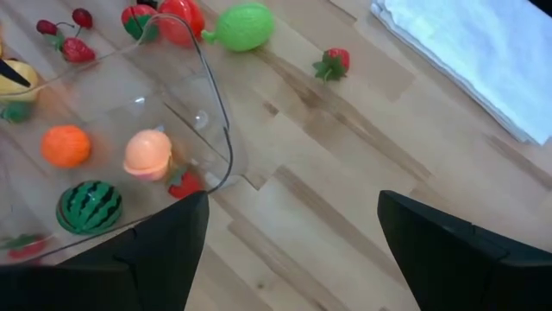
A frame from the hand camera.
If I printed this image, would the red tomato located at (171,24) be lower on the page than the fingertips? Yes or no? No.
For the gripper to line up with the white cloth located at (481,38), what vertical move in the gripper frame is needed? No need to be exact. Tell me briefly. Go 68 millimeters up.
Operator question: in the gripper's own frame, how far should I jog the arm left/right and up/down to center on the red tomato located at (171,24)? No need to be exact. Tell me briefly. Move the gripper 131 millimeters left and 83 millimeters up.
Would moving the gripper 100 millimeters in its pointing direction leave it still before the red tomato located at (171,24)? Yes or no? Yes.
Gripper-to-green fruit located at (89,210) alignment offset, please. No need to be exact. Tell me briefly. Adjust 206 millimeters left and 102 millimeters down.
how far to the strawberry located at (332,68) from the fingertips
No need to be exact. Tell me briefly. Approximately 237 millimeters.
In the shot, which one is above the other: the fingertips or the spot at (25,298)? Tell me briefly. The fingertips appear above the spot at (25,298) in the shot.
